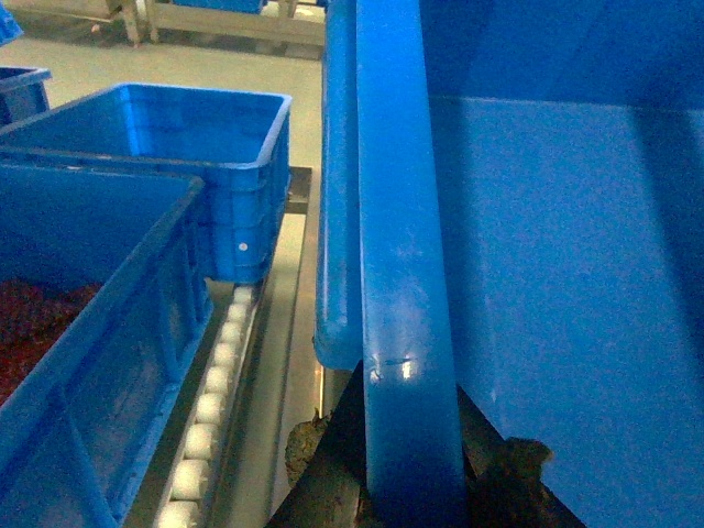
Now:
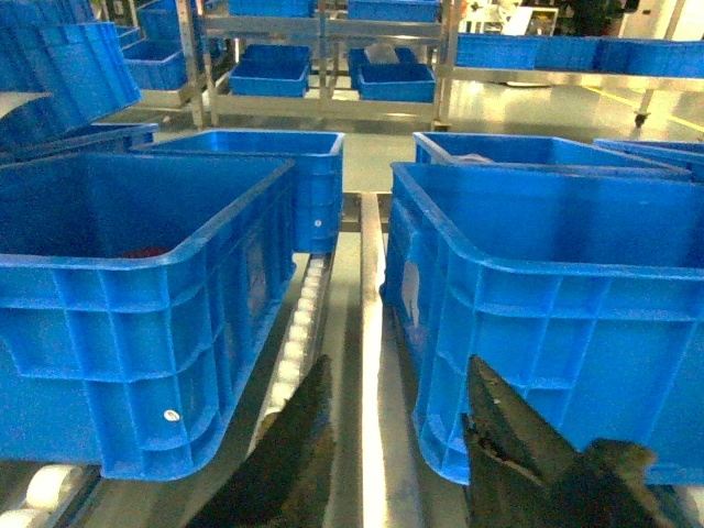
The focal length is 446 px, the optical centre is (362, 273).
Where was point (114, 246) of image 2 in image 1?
out of view
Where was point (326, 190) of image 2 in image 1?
[251, 209]
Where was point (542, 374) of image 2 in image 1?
out of view
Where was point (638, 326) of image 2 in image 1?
out of view
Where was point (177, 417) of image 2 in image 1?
out of view
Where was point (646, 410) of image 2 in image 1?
out of view
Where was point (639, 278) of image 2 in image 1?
out of view
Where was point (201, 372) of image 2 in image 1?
out of view
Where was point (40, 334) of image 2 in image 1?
out of view
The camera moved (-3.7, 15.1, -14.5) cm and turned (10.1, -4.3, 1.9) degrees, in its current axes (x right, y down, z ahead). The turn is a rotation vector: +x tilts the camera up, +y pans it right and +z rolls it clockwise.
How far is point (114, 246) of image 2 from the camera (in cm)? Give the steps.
Same point in image 1: out of view, so can't triangulate
Depth by eye ≈ 68.7 cm
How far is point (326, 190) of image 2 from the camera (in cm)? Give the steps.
Same point in image 1: (251, 209)
Lens distortion: small
Corrected for the turn = (251, 209) rotated by (-10.1, 4.3, -1.9) degrees = (286, 292)
Disparity in y = 292 - 190 = 102 px
Pixels from centre = 292 - 273 = 19 px
Depth = (focal length * move down - pixels from centre * move ahead) / disparity = (446 * 15.1 - 19 * (-14.5)) / 102 = (6734.6 - (-275.5)) / 102 = 7010.1 / 102 = 68.7 cm
